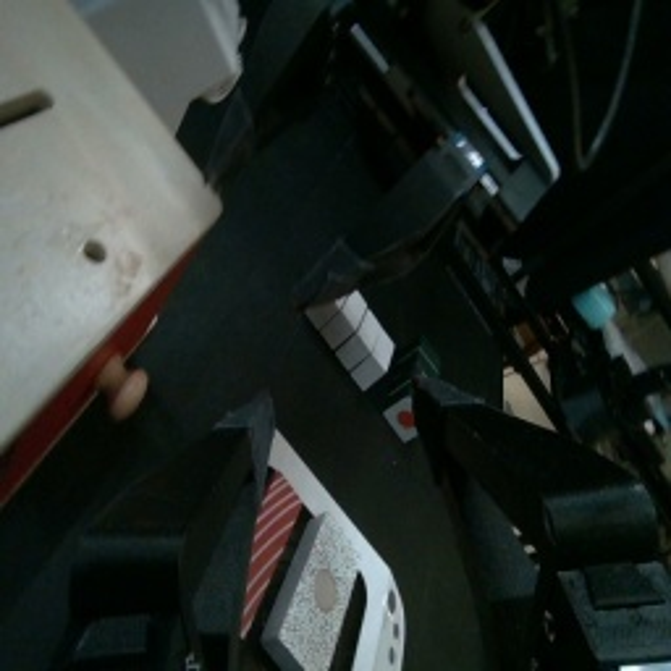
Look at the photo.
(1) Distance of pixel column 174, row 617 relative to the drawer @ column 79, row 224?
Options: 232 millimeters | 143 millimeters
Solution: 143 millimeters
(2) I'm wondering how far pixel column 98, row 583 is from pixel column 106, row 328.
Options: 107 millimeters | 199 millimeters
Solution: 107 millimeters
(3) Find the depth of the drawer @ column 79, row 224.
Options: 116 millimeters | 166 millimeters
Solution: 166 millimeters
